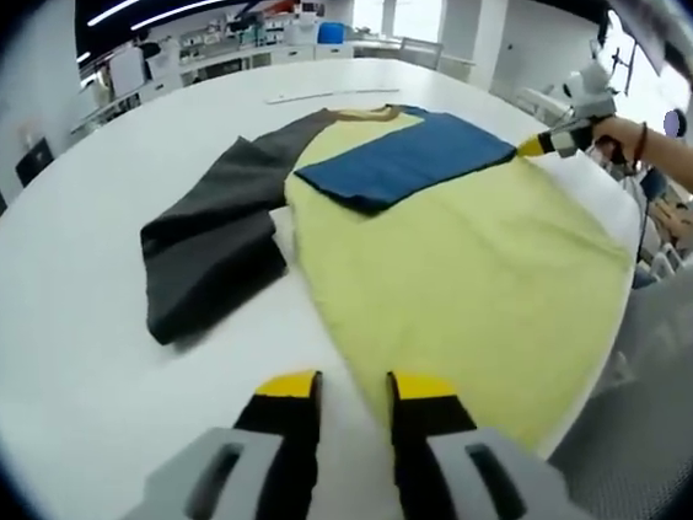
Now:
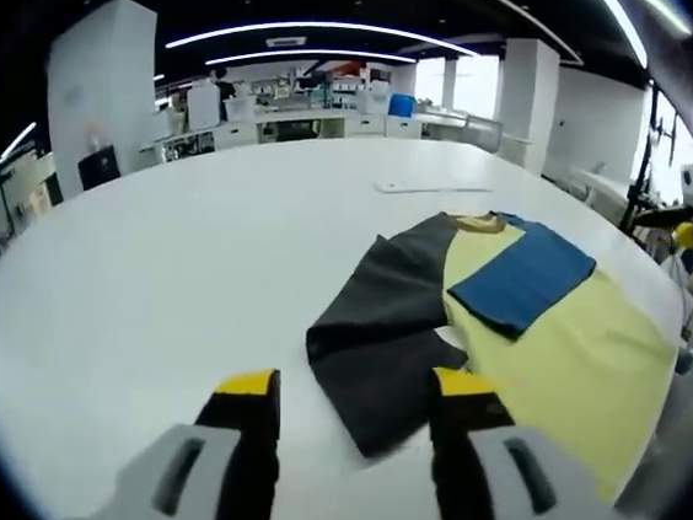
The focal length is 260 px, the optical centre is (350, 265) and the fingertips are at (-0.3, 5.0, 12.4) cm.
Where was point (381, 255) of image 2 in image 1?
[238, 154]
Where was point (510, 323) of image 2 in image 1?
[362, 195]
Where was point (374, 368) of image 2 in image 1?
[192, 252]
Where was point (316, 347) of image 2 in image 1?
[150, 245]
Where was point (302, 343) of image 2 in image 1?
[140, 245]
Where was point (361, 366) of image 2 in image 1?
[182, 253]
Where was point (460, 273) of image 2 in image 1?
[318, 156]
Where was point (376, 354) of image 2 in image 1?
[200, 239]
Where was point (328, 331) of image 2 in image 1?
[160, 227]
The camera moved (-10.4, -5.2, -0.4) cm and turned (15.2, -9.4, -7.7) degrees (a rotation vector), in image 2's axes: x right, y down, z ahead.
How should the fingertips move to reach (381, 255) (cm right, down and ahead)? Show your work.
Match in image 1: (238, 154)
Lens distortion: too large to triangulate
Depth ≈ 29.7 cm
Right of the camera = (x - centre x) × depth / focal length = (381 - 350) × 29.7 / 260 = 3.5 cm
Down from the camera = (y - centre y) × depth / focal length = (255 - 265) × 29.7 / 260 = -1.1 cm
Offset = (right, down, depth) - fingertips = (3.5, -1.1, 29.7) - (-0.3, 5.0, 12.4) = (3.8, -6.1, 17.3) cm
Between the fingers? no
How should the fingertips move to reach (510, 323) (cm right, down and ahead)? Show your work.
Match in image 1: (362, 195)
Lens distortion: too large to triangulate
Depth ≈ 21.5 cm
Right of the camera ≈ 15.6 cm
Down from the camera ≈ 5.7 cm
Offset = (right, down, depth) - fingertips = (15.6, 5.7, 21.5) - (-0.3, 5.0, 12.4) = (15.9, 0.7, 9.1) cm
Between the fingers? no
